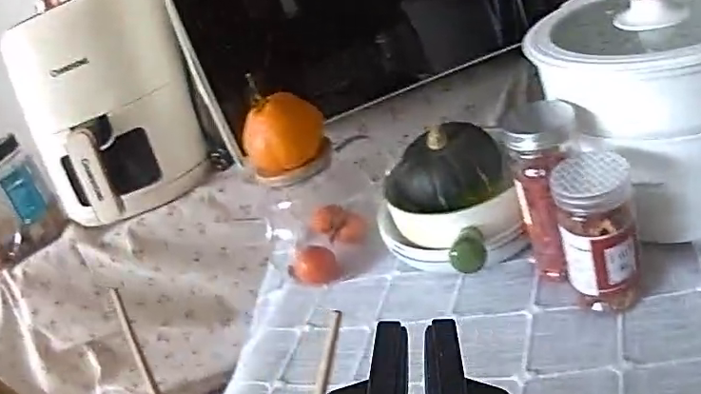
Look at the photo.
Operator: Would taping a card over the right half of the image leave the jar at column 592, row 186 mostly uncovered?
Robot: no
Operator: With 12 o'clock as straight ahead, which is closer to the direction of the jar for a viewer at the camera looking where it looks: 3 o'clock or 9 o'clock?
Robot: 3 o'clock
